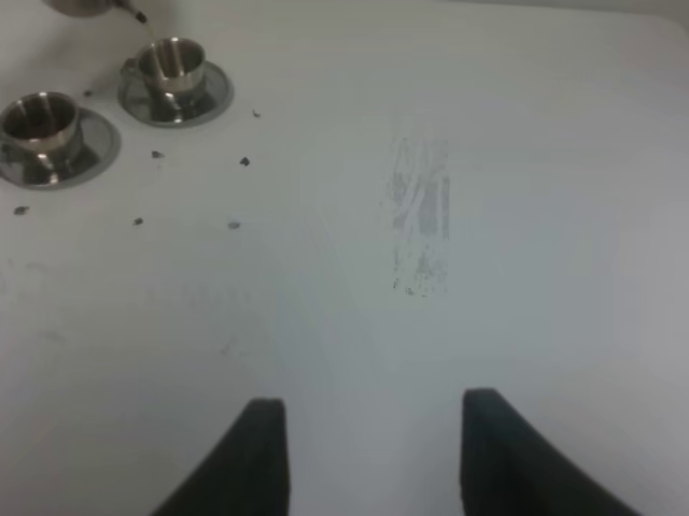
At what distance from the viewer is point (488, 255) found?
1.530ft

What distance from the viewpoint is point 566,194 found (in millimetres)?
509

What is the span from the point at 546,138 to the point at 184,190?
30.3 centimetres

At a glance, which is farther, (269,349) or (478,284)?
(478,284)

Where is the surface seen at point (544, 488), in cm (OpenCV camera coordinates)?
(2.5, 2.9, 8.3)

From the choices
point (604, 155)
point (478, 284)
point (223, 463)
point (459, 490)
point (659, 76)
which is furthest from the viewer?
point (659, 76)

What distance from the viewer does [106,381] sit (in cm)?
39.6

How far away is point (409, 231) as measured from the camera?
1.575ft

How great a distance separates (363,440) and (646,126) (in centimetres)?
38.5

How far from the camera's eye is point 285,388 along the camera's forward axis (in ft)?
1.29

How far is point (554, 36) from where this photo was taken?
0.66 metres

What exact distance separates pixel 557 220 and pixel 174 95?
0.33m

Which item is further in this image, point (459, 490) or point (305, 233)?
point (305, 233)

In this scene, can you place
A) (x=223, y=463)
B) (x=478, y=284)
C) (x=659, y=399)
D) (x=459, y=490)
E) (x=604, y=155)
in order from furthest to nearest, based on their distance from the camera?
(x=604, y=155)
(x=478, y=284)
(x=659, y=399)
(x=459, y=490)
(x=223, y=463)

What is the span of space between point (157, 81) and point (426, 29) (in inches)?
11.12

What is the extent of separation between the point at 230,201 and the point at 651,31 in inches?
18.59

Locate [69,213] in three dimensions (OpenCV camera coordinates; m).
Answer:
(-0.203, -0.036, 0.486)

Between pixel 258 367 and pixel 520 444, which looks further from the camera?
pixel 258 367

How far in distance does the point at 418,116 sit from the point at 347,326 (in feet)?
0.76

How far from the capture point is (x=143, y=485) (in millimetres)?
356

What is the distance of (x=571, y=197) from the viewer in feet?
1.66

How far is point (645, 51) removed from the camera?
643mm

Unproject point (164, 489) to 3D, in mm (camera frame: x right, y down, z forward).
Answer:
(-96, 123, 355)
